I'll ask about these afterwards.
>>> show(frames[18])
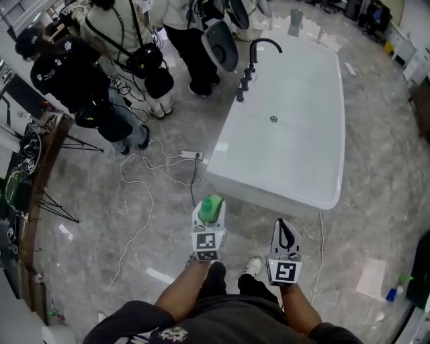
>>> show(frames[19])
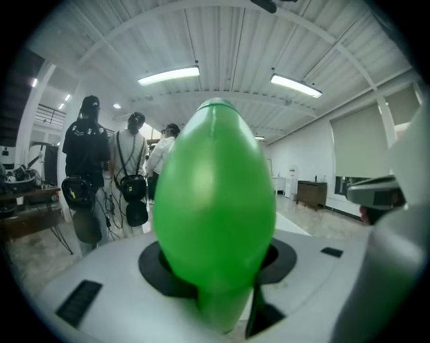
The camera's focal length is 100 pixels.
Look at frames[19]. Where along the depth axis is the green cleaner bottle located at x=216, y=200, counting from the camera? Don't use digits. five centimetres
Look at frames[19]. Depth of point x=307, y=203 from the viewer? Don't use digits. two hundred forty-five centimetres
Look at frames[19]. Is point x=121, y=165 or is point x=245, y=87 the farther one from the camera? point x=245, y=87
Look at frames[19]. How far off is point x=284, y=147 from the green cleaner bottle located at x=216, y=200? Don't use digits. five hundred forty-nine centimetres
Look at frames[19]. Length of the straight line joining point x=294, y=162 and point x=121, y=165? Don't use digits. five hundred twenty centimetres
